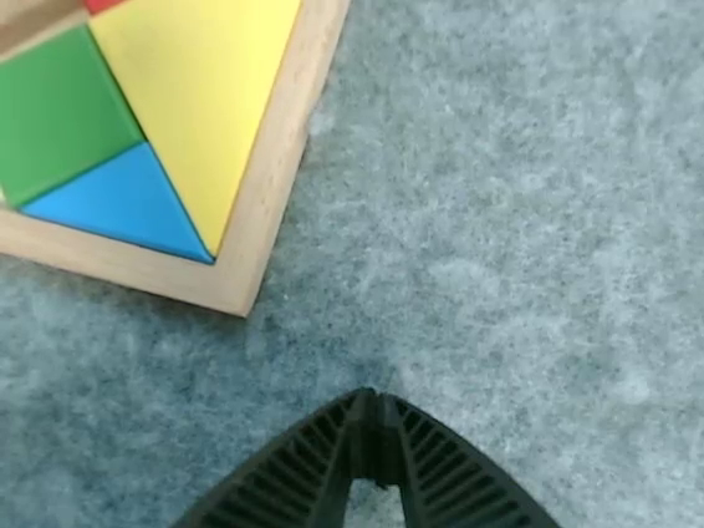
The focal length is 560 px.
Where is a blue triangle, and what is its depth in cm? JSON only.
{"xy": [118, 206], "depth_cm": 12.7}
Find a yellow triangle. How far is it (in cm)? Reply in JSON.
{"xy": [200, 87], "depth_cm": 13.2}
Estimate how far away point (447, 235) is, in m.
0.14
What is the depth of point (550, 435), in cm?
13.0
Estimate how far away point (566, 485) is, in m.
0.13
